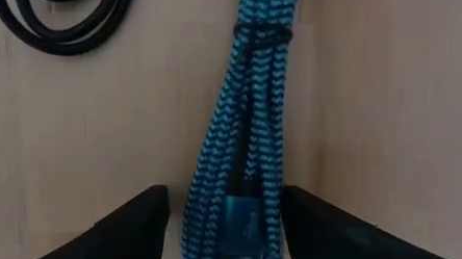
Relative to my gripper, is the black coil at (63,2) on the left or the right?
left

